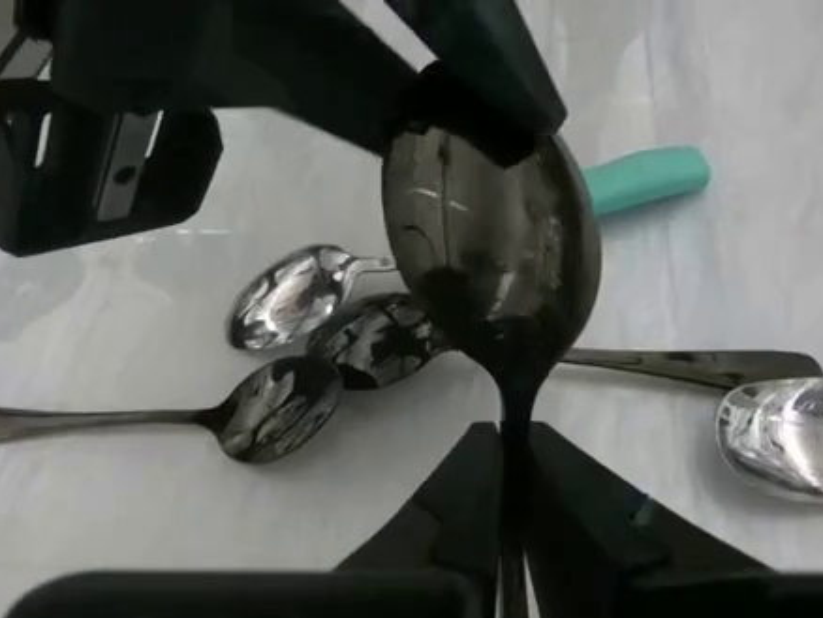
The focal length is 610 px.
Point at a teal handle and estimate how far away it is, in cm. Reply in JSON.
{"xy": [651, 179], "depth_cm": 22.2}
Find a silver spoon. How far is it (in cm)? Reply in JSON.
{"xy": [801, 446], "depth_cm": 16.0}
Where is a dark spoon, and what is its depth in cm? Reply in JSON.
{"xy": [124, 421], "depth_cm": 22.7}
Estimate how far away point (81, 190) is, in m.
0.143
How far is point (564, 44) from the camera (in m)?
0.292
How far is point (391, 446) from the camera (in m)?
0.202
